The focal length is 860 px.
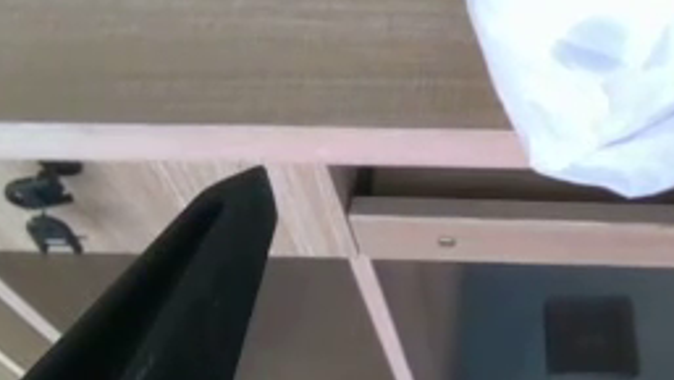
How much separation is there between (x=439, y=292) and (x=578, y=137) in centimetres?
56.7

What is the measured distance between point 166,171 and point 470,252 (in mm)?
178

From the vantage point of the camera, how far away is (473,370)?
105.8cm

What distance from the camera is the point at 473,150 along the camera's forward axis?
40.8 centimetres

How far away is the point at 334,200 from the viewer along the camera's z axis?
1.623 ft

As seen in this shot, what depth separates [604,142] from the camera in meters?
0.332

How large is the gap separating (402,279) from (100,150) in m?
0.295

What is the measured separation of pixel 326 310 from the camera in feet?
3.364

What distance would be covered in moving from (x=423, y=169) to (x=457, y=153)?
0.288 ft

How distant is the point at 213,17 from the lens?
0.473m

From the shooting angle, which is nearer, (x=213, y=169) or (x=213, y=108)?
(x=213, y=108)

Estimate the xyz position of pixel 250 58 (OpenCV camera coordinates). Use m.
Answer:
(-0.040, -0.064, 0.450)

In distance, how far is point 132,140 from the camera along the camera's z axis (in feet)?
1.454

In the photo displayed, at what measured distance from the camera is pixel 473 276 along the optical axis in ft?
3.724

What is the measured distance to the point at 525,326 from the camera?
108.0cm

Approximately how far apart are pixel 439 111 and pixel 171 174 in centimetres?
16.2

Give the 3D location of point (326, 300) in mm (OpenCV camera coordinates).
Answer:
(-9, 131, 1032)

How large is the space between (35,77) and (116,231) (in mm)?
115

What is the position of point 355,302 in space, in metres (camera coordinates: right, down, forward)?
(0.024, 0.133, 1.021)
